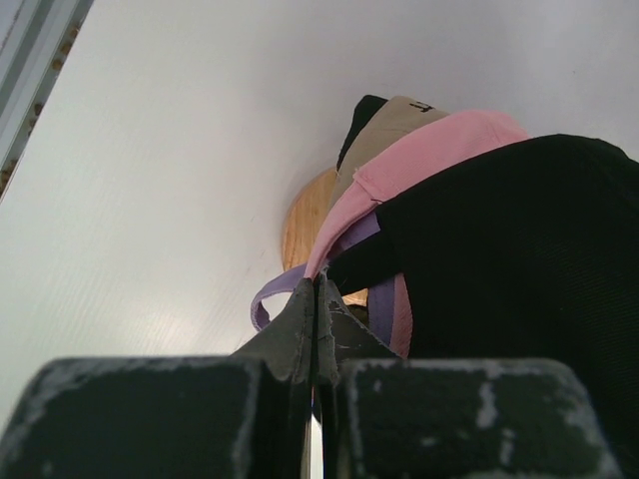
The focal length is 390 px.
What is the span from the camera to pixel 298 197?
1.113 feet

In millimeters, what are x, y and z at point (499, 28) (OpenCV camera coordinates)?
(157, -187, 340)

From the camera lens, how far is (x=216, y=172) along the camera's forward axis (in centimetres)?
32.5

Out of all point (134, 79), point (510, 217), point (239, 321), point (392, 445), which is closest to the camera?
point (392, 445)

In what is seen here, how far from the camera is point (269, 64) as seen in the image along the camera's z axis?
0.317 meters

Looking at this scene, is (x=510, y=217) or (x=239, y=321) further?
(x=239, y=321)

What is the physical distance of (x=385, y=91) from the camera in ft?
1.097

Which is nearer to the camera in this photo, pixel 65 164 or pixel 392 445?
pixel 392 445

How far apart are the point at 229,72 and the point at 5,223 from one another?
0.710 feet

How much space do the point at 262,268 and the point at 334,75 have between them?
178 mm

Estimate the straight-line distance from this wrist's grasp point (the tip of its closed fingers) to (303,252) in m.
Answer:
0.186

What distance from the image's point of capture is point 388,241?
0.163 metres

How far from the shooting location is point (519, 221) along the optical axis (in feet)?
0.510

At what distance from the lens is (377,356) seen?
0.260 ft

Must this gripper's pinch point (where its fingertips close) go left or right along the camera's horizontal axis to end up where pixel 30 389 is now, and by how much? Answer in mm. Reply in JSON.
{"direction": "left", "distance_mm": 23}

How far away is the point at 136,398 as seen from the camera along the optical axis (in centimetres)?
3.2

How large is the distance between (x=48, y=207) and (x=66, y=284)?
6.6 cm

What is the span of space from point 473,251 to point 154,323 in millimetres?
287

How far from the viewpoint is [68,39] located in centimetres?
30.2

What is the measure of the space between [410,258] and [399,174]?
1.43 inches

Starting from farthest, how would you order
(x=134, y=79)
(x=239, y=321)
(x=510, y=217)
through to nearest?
(x=239, y=321), (x=134, y=79), (x=510, y=217)

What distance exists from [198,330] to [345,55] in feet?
0.891

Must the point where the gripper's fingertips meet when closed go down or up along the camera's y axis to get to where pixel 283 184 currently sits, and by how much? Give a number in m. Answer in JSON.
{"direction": "up", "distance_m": 0.067}

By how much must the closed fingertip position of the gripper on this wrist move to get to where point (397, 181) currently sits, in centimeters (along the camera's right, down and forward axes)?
(3.4, -4.4, 1.6)

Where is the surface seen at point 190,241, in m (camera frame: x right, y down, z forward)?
(-0.113, 0.002, 0.332)

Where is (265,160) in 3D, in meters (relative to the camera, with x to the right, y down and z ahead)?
(-0.049, -0.068, 0.330)

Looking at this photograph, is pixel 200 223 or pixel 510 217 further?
pixel 200 223
